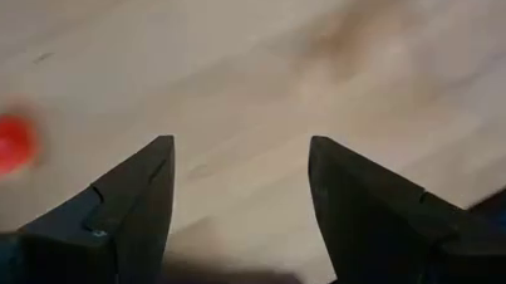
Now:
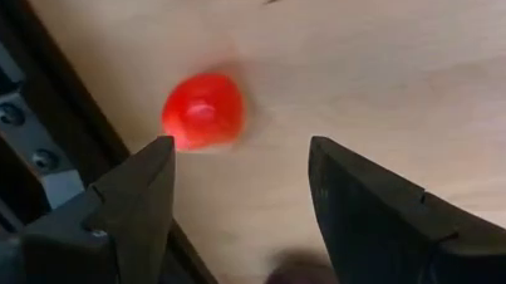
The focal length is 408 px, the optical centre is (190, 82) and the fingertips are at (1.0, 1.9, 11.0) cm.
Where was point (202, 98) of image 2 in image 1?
[1, 135]
